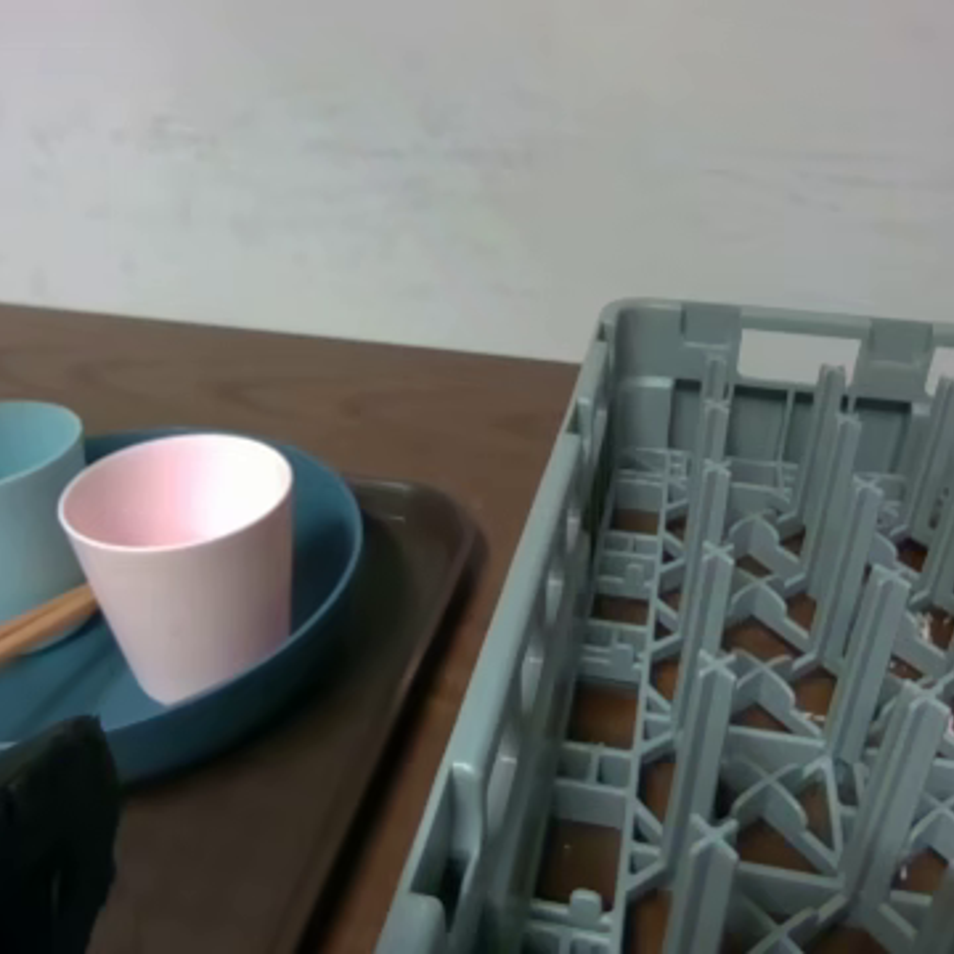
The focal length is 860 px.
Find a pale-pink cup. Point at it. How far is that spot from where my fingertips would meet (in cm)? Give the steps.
Where the fingertips would meet: at (520, 789), depth ≈ 9.5 cm
Pale-pink cup: at (178, 507), depth ≈ 32.4 cm
Ahead = object depth − fingertip depth = 32.4 − 9.5 = 22.9 cm
Right of the fingertips ≈ -13.0 cm
Down from the fingertips ≈ -2.2 cm
Total distance = √(ahead² + right² + down²) = √(22.9² + (-13.0)² + (-2.2)²) = 26.4 cm
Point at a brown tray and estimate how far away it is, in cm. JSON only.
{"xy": [231, 833], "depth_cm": 28.2}
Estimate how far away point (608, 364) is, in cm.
40.1
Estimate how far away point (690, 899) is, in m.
0.187
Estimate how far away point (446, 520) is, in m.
0.437
